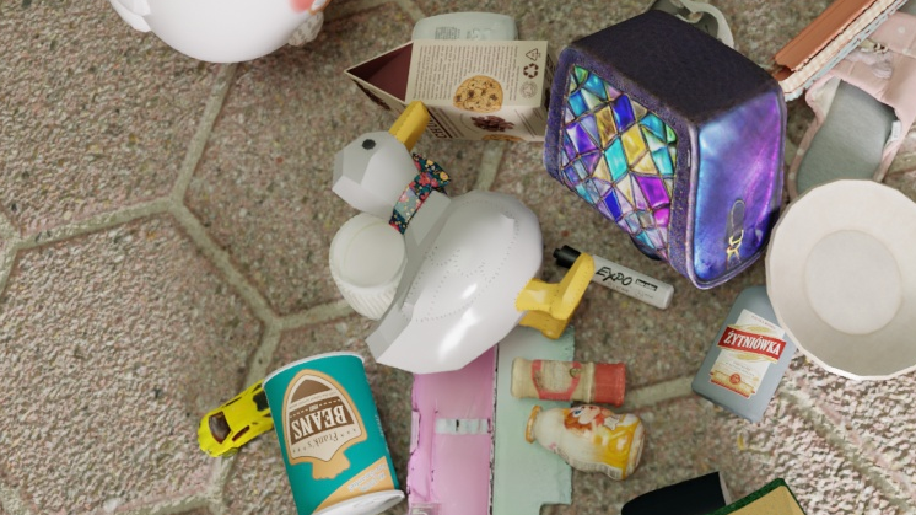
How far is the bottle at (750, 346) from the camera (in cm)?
105.5
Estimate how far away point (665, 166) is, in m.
0.97
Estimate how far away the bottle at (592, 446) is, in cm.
105.0
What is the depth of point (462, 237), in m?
0.98
